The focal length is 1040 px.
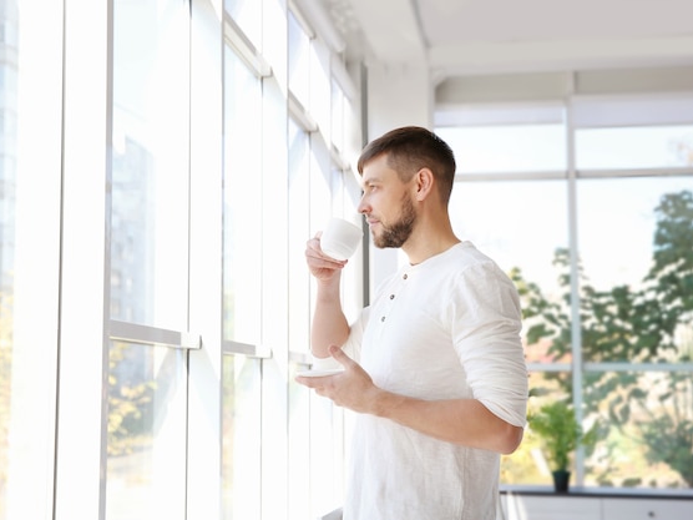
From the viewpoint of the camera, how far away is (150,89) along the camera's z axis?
2577mm

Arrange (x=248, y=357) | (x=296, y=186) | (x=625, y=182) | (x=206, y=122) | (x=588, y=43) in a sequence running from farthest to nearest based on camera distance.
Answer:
(x=625, y=182) → (x=588, y=43) → (x=296, y=186) → (x=248, y=357) → (x=206, y=122)

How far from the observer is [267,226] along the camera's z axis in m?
3.76

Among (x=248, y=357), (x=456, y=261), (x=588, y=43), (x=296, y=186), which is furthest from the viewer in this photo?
(x=588, y=43)

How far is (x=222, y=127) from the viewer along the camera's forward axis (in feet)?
9.66

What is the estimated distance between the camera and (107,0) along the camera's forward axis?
195 centimetres

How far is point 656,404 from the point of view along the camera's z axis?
280 inches

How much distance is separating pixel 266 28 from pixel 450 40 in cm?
249

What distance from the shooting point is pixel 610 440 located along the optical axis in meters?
7.11

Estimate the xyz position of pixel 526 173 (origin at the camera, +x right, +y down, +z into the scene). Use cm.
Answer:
(128, -61, 741)

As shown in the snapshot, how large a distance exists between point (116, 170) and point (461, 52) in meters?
4.28

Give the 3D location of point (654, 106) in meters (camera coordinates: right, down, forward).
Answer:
(2.15, -1.07, 7.26)

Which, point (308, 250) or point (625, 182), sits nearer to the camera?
point (308, 250)

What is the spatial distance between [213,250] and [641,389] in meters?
4.97

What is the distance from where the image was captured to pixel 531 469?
7039mm

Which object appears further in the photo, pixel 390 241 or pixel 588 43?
pixel 588 43

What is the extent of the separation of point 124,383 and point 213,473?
24.9 inches

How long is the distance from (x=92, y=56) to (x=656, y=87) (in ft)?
19.7

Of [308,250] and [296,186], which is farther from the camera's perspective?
[296,186]

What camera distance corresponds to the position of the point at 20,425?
5.89ft

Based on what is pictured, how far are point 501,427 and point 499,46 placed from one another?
4.85 meters

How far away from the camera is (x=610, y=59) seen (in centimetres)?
633

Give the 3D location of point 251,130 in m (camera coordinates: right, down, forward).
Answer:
(-0.33, -0.45, 3.66)
